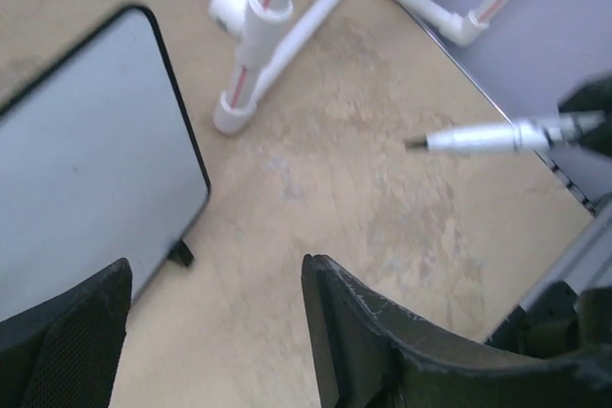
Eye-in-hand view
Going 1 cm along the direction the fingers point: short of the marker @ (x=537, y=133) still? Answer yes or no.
Yes
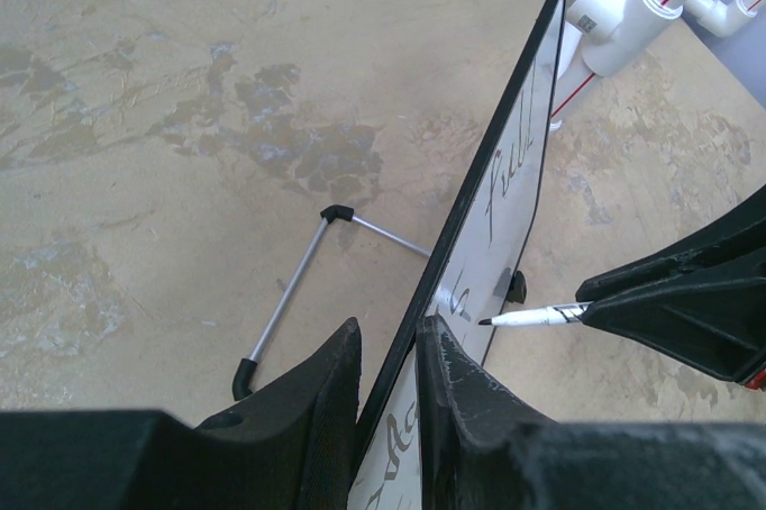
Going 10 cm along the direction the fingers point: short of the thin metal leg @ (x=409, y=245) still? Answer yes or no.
Yes
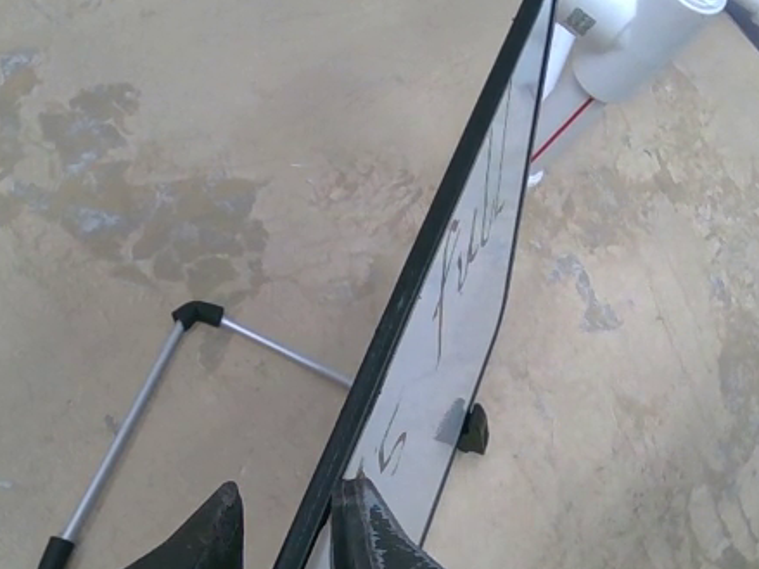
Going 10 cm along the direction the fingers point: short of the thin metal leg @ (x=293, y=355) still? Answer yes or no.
Yes
